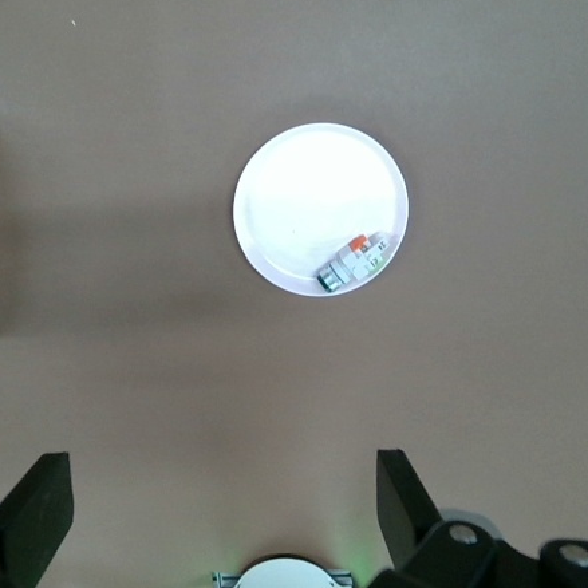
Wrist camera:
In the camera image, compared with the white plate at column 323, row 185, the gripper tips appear lower.
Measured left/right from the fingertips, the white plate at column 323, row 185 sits 8.4 cm right.
